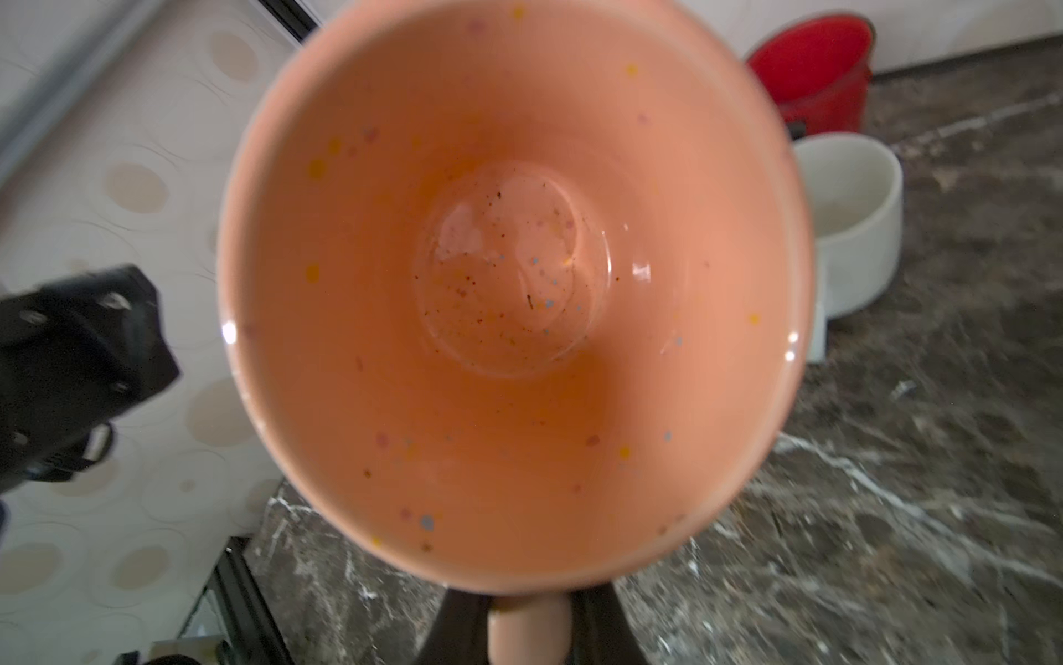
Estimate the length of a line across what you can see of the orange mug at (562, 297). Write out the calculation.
Physical size ~ 8.8 cm
Edge pixels: (220, 297), (813, 297)
Size in the image = 813 - 220 = 593 px
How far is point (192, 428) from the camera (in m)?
0.563
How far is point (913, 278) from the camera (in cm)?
26.1
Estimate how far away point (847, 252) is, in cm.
22.3
